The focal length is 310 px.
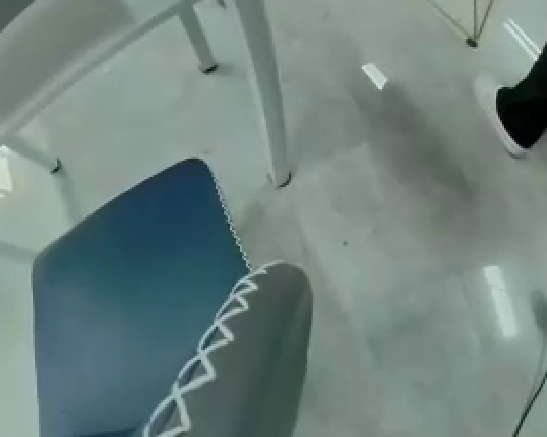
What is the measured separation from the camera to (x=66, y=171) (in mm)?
1044

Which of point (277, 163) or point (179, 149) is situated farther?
point (179, 149)

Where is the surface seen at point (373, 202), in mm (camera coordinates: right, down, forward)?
(263, -48, 913)

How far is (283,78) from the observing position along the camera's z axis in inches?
41.84

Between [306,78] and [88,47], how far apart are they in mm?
759

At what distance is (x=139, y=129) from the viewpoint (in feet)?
3.479

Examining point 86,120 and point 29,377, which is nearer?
point 29,377

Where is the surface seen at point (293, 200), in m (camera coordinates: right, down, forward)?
(0.055, -0.049, 0.926)

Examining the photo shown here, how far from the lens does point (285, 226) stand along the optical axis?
90.0cm

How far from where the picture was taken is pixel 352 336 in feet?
2.621

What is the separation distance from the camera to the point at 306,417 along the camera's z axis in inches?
28.68

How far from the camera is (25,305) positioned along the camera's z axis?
0.887 meters

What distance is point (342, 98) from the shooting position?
1.025 meters

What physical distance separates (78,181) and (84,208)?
12.3 centimetres

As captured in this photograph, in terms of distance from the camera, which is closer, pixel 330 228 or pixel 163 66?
pixel 330 228

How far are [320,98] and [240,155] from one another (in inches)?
11.73

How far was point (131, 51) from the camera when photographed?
1197 mm

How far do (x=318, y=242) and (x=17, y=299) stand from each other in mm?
1114

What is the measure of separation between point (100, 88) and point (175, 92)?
35.0cm

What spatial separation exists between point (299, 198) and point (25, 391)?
119.7cm

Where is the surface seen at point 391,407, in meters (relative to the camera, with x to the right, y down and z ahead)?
(0.335, 0.434, 0.738)
